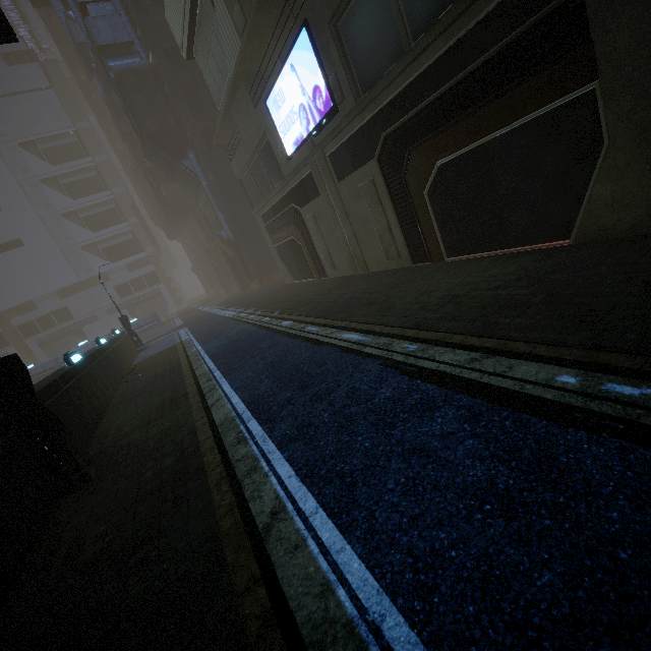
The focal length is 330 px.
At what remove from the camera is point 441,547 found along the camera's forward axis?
2.78m

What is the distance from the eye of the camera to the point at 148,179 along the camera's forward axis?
42.9 meters

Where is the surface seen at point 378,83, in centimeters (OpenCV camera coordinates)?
(173, -783, 1055)

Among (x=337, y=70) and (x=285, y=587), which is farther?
(x=337, y=70)

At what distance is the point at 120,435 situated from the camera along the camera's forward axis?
8906 millimetres

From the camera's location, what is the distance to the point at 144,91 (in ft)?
98.9

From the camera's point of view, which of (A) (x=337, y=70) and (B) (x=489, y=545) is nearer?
(B) (x=489, y=545)

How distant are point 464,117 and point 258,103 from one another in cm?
1288

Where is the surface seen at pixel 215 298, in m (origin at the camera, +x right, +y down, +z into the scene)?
(-17.49, -4.27, 51.59)

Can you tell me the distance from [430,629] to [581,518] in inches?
56.5

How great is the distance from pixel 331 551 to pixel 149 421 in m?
7.69

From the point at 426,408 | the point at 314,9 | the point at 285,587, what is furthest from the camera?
the point at 314,9

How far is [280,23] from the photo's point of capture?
582 inches

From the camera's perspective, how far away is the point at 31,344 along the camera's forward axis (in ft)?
185

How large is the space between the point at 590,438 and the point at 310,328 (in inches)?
343

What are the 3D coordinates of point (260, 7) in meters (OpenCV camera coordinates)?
(-2.64, -13.01, 13.32)

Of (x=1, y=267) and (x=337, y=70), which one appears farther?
(x=1, y=267)

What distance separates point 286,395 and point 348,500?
350 centimetres

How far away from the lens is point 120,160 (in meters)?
63.4

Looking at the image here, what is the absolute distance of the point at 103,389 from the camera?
13.0m

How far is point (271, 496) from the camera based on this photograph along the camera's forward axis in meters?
4.22

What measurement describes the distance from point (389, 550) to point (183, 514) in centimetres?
316

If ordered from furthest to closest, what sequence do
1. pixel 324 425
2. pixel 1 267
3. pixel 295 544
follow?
pixel 1 267
pixel 324 425
pixel 295 544
